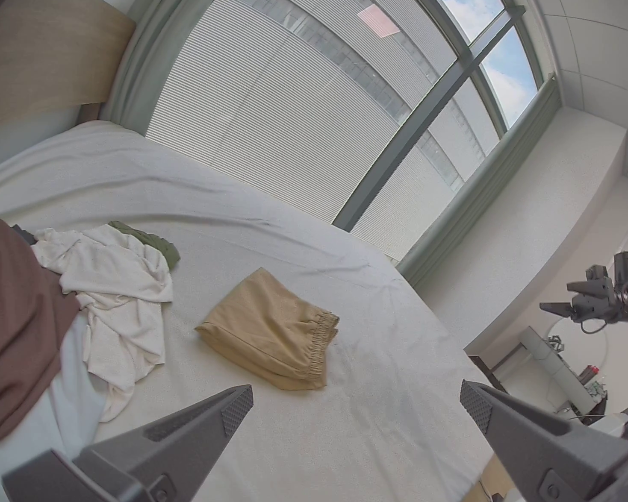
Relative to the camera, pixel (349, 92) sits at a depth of 117 cm.
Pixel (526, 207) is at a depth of 138 cm.
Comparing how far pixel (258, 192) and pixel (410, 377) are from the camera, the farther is pixel (258, 192).
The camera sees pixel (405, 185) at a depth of 151 cm.
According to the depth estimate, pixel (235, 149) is 117 cm from the camera.
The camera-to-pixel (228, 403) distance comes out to 7 cm.
